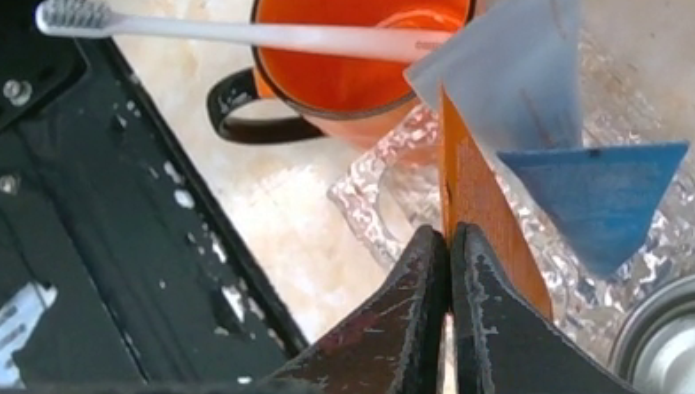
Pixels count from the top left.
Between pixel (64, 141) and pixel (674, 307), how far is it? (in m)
0.325 m
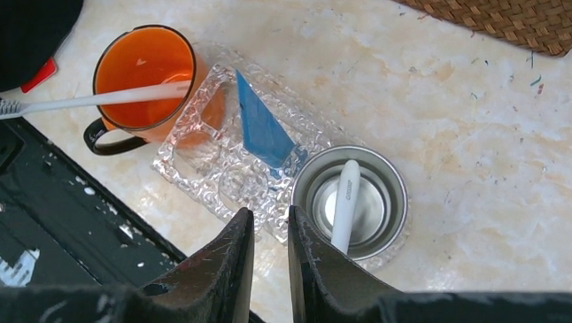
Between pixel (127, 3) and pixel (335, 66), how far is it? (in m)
0.245 m
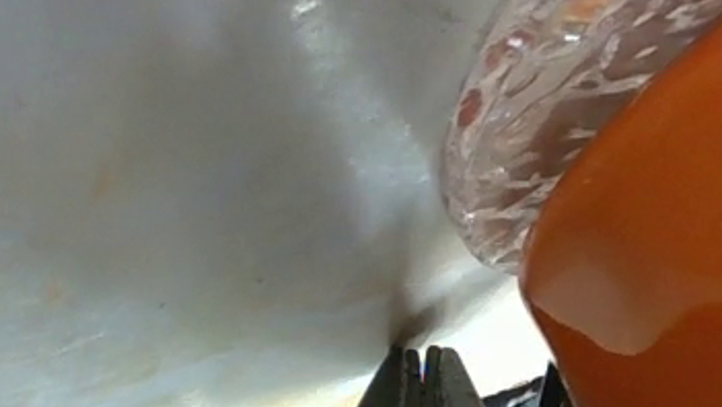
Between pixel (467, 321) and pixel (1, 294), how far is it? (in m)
0.091 m
